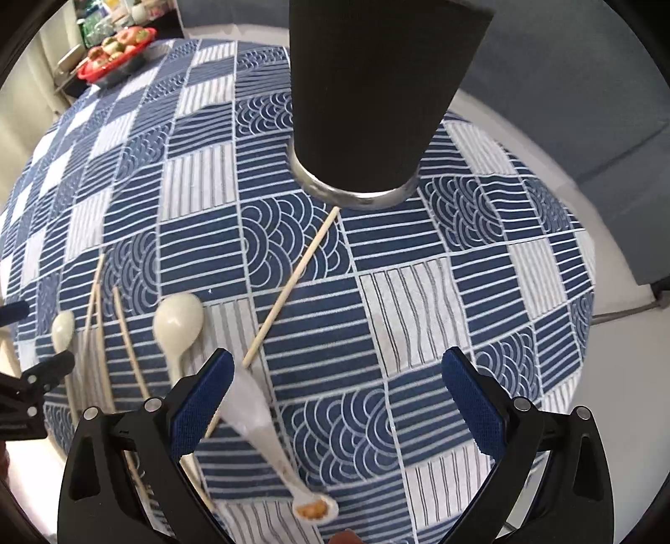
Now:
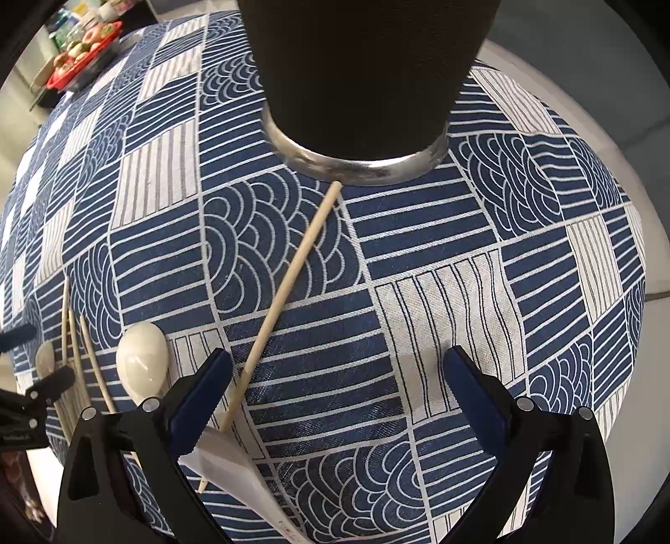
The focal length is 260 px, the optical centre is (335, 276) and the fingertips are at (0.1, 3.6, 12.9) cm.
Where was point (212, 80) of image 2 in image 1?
[245, 112]
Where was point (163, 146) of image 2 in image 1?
[204, 159]
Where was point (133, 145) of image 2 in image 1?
[176, 154]
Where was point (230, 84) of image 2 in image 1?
[261, 119]
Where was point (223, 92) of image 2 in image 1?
[255, 125]
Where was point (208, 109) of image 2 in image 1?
[243, 137]
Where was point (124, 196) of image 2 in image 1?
[168, 194]
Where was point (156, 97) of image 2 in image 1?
[195, 116]
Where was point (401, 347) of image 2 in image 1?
[375, 317]
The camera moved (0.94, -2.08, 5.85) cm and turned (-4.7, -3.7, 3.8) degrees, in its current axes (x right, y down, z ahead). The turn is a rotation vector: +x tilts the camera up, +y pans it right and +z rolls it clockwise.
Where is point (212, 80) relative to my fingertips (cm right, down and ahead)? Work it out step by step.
Same point in image 1: (245, 112)
Lens distortion: too large to triangulate
Depth by eye ≈ 14.0 cm
Right of the camera ≈ -9.5 cm
Down from the camera ≈ -15.1 cm
Offset = (right, down, depth) - fingertips = (-9.5, -15.1, 14.0) - (0.1, 3.6, 12.9) = (-9.6, -18.7, 1.1) cm
Between the fingers? no
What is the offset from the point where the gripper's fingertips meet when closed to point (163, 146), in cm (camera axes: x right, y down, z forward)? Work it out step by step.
Same point in image 1: (204, 159)
Lens distortion: too large to triangulate
Depth by eye ≈ 13.6 cm
Right of the camera ≈ -12.2 cm
Down from the camera ≈ -9.2 cm
Offset = (right, down, depth) - fingertips = (-12.2, -9.2, 13.6) - (0.1, 3.6, 12.9) = (-12.3, -12.8, 0.7) cm
Between the fingers? no
